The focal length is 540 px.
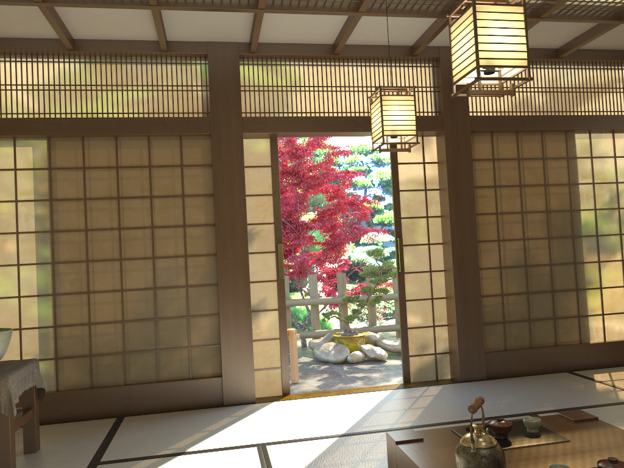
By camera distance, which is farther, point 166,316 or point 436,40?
point 436,40

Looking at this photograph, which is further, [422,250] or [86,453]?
[422,250]

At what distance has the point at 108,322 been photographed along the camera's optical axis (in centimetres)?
432

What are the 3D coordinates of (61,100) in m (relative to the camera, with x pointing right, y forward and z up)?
(-2.01, 4.34, 1.07)

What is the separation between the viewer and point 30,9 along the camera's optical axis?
3.77 metres

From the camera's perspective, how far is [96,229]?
434 centimetres

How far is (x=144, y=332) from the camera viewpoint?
4.37 m

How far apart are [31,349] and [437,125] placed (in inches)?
151

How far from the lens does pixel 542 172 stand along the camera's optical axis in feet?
16.7

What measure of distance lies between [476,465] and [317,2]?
10.3 feet

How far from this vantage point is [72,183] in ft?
14.2

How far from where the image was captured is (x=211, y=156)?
14.9ft

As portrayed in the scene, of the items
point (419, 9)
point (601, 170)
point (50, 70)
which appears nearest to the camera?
point (419, 9)

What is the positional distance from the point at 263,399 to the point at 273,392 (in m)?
0.13

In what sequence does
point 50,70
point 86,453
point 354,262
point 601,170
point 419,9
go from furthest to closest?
point 354,262
point 601,170
point 50,70
point 419,9
point 86,453

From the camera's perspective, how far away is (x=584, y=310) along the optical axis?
5.09 m

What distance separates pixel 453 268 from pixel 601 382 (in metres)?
1.51

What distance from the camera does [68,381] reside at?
425cm

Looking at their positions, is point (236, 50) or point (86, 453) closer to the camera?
point (86, 453)

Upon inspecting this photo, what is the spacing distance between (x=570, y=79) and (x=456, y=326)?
103 inches

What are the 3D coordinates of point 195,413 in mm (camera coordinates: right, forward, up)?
(-904, 4187, -1391)

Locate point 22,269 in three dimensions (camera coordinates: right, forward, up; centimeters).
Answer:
(-226, 423, -28)

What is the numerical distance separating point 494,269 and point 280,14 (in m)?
2.88
